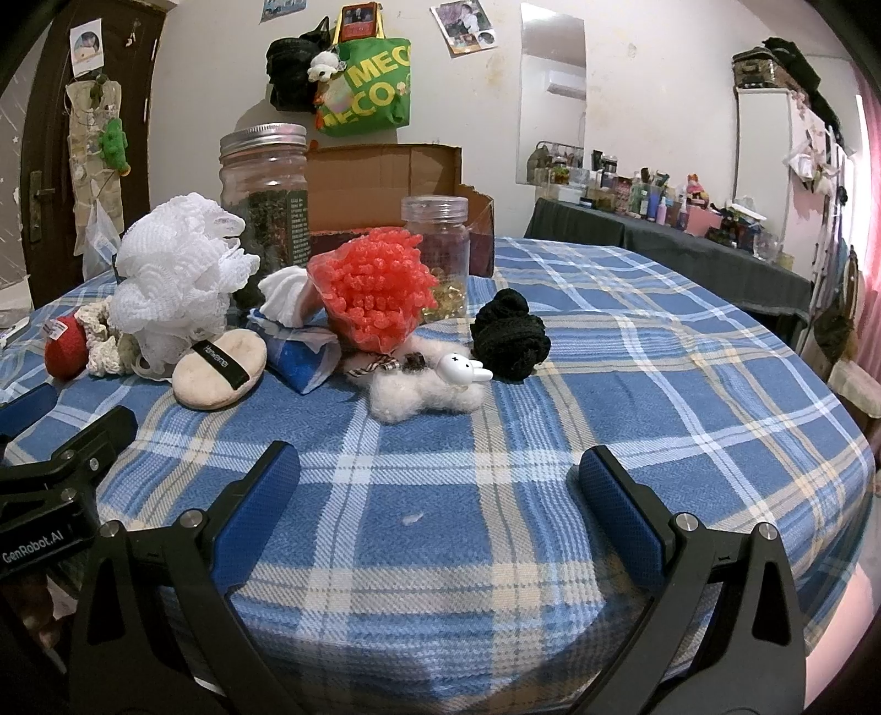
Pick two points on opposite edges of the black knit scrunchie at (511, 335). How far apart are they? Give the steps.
True size ~ 3.9 cm
Edge pixels: (480, 309), (536, 365)
Apparent size = sqrt((536 - 480)**2 + (365 - 309)**2) = 79 px
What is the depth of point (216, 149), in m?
1.064
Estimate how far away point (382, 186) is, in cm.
48.5
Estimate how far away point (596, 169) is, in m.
1.192
